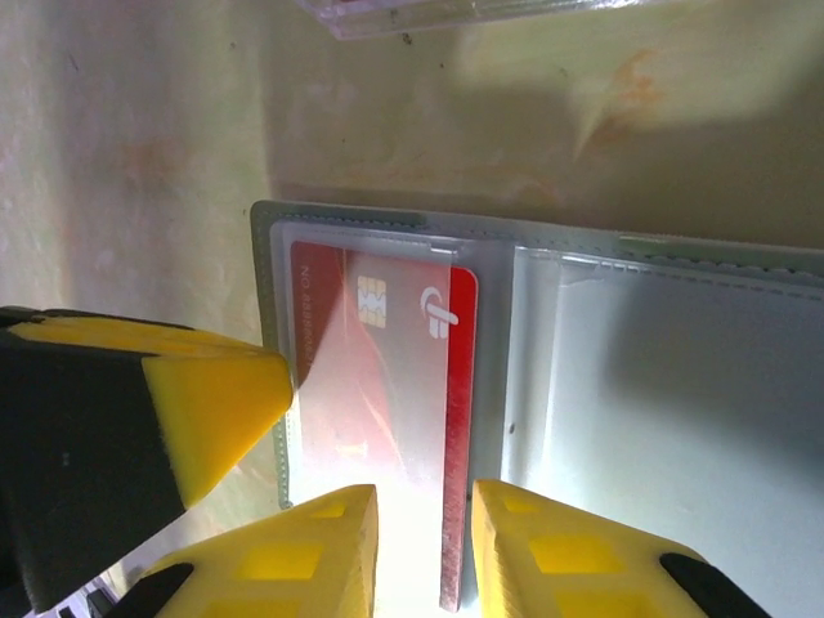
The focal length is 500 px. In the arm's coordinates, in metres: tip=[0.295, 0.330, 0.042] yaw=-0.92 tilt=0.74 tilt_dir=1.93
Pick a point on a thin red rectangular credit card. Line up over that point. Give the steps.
Thin red rectangular credit card: pixel (386, 374)
Spot straight below the gripper: (476, 468)
Error right in the picture ~ -0.025 m
Error up in the picture ~ 0.015 m
Picture right, in the arm's axes = (cos(yaw), sin(yaw)) = (cos(-0.92), sin(-0.92)) = (0.606, -0.796)
Picture up, in the arm's axes = (-sin(yaw), cos(yaw)) = (0.796, 0.606)
Move = error right * picture right + error up * picture up = -0.025 * (0.606, -0.796) + 0.015 * (0.796, 0.606) = (-0.003, 0.029) m
Goal = tip + move = (0.295, 0.330) + (-0.003, 0.029) = (0.292, 0.359) m
Distance to move = sqrt((-0.003)**2 + 0.029**2) = 0.029 m
Lined up before moving (within 0.02 m)? 0.029 >= 0.02, so no
